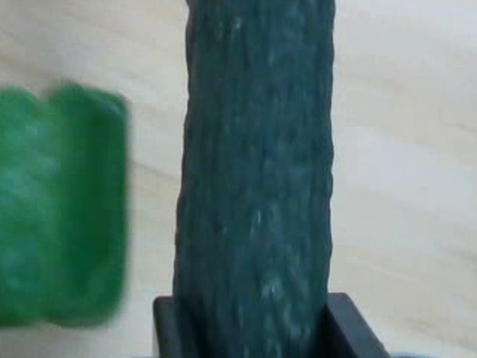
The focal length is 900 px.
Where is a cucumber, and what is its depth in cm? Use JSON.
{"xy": [256, 110], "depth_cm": 17.9}
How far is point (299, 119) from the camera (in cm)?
18.0
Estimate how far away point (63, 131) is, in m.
0.285
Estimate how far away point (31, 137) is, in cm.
28.2
